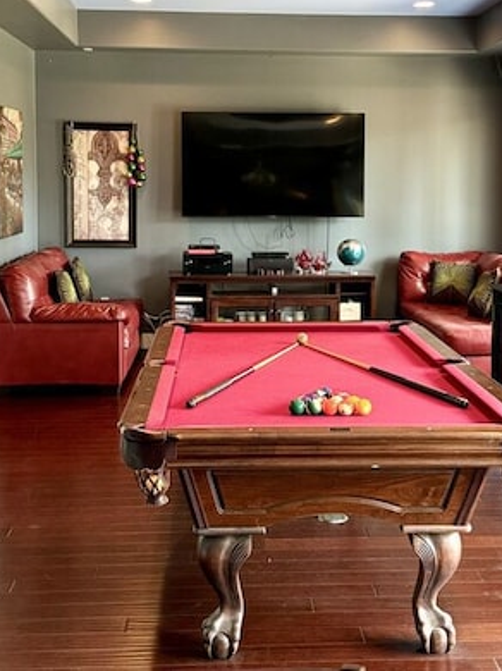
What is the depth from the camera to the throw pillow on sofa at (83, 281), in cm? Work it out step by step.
Opposite edges: (75, 256), (88, 301)
Physical span across the line of sight ≈ 38.7 cm
Apparent span = sqrt((88 - 75)^2 + (301 - 256)^2) = 47 px
Focal length ≈ 900 px
Distance from the camera = focal length * physical span / apparent span = 900 * 38.7 / 47 = 741.1 cm
